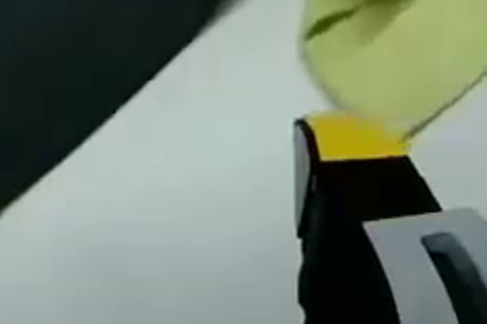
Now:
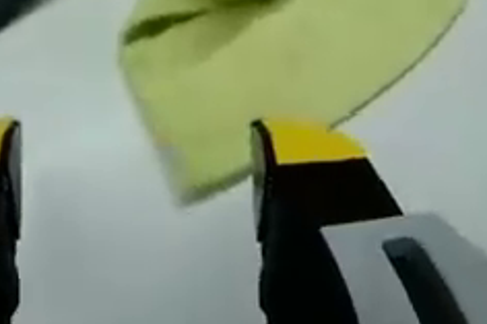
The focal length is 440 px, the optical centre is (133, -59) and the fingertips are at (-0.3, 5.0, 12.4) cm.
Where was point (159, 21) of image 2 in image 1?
[329, 19]
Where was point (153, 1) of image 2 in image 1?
[318, 2]
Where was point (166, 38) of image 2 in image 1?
[335, 31]
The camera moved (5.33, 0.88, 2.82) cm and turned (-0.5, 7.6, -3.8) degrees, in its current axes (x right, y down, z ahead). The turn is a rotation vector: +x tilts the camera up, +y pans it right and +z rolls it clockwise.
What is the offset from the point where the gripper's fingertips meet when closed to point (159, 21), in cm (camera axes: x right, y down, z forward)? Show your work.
In image 1: (329, 19)
Lens distortion: too large to triangulate
Estimated depth ~ 17.4 cm
Right of the camera = (x - centre x) * depth / focal length = (159 - 133) * 17.4 / 440 = 1.0 cm
Down from the camera = (y - centre y) * depth / focal length = (21 - (-59)) * 17.4 / 440 = 3.2 cm
Offset = (right, down, depth) - fingertips = (1.0, 3.2, 17.4) - (-0.3, 5.0, 12.4) = (1.3, -1.8, 5.0) cm
If I closed now, would that point be between the fingertips? no
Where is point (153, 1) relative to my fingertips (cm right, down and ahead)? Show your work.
In image 1: (318, 2)
Lens distortion: too large to triangulate
Estimated depth ~ 18.1 cm
Right of the camera = (x - centre x) * depth / focal length = (153 - 133) * 18.1 / 440 = 0.8 cm
Down from the camera = (y - centre y) * depth / focal length = (1 - (-59)) * 18.1 / 440 = 2.5 cm
Offset = (right, down, depth) - fingertips = (0.8, 2.5, 18.1) - (-0.3, 5.0, 12.4) = (1.1, -2.5, 5.7) cm
If I closed now, would that point be between the fingertips? no
